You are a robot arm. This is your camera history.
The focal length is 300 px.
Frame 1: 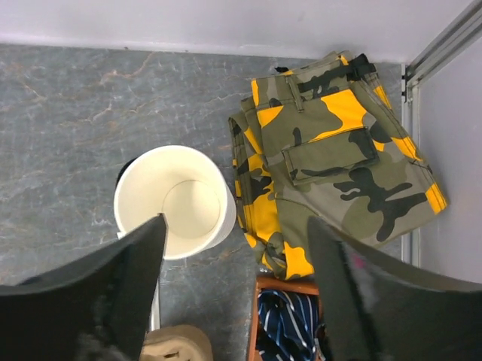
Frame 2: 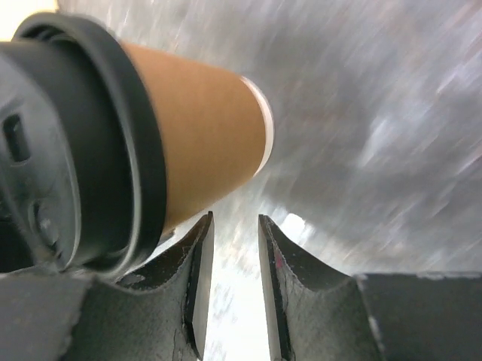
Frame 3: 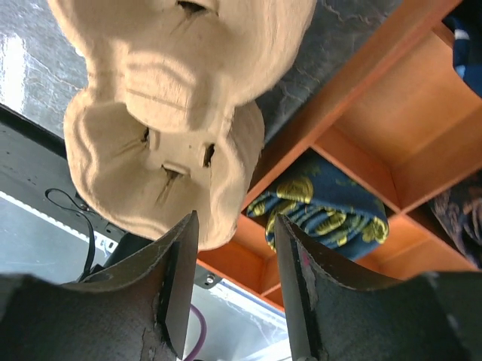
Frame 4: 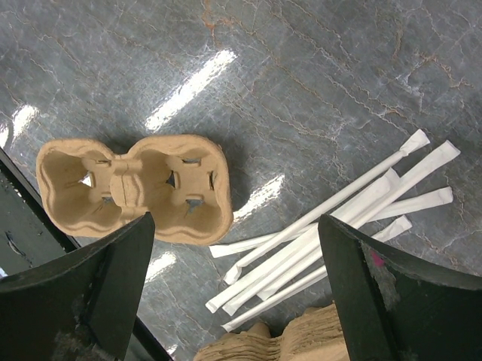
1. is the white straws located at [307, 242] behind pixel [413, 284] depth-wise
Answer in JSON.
{"estimate": true}
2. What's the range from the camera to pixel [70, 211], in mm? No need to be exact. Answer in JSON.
{"estimate_mm": 324}
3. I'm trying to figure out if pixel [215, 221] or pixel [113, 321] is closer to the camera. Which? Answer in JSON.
{"estimate": "pixel [113, 321]"}
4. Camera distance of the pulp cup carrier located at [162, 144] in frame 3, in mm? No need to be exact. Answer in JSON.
{"estimate_mm": 202}
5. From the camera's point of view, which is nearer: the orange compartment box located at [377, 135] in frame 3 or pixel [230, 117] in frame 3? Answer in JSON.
{"estimate": "pixel [230, 117] in frame 3"}
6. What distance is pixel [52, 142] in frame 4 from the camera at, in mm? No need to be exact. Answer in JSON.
{"estimate_mm": 291}
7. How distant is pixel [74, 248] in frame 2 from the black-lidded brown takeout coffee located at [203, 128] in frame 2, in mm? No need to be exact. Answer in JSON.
{"estimate_mm": 55}
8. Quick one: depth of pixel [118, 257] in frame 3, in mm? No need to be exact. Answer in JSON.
{"estimate_mm": 304}
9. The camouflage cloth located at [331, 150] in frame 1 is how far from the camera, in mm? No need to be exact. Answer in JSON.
{"estimate_mm": 429}
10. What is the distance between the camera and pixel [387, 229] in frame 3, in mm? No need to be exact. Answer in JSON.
{"estimate_mm": 188}
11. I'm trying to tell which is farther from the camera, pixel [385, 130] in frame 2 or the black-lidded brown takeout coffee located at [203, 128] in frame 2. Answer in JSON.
{"estimate": "pixel [385, 130] in frame 2"}
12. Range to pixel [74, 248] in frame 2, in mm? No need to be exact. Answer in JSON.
{"estimate_mm": 85}
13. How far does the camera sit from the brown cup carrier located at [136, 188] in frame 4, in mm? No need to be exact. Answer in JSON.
{"estimate_mm": 281}
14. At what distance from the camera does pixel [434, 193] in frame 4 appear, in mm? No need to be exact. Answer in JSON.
{"estimate_mm": 259}
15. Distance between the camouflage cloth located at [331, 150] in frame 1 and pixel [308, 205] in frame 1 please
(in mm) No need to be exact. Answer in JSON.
{"estimate_mm": 87}
